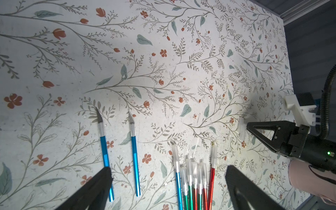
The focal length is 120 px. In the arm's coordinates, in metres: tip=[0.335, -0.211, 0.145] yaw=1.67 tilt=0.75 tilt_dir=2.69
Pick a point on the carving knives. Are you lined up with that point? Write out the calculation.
Carving knives: pixel (135, 160)
Spot straight below the gripper: (137, 146)
Gap right in the image: about -0.002 m
Gap up in the image: about -0.021 m
Image right, in the arm's axes = (cos(yaw), sin(yaw)) = (cos(1.67), sin(1.67)) = (-0.099, 0.995)
Image up, in the arm's axes = (-sin(yaw), cos(yaw)) = (-0.995, -0.099)
Move = gap right * image right + gap up * image up = -0.002 * (-0.099, 0.995) + (-0.021) * (-0.995, -0.099) = (0.021, 0.000) m
Goal = tip + move = (0.335, -0.211) + (0.021, 0.000) = (0.356, -0.211) m
Distance to move = sqrt(0.021^2 + 0.000^2) = 0.021 m
Lined up (within 0.02 m)? 0.021 >= 0.02, so no
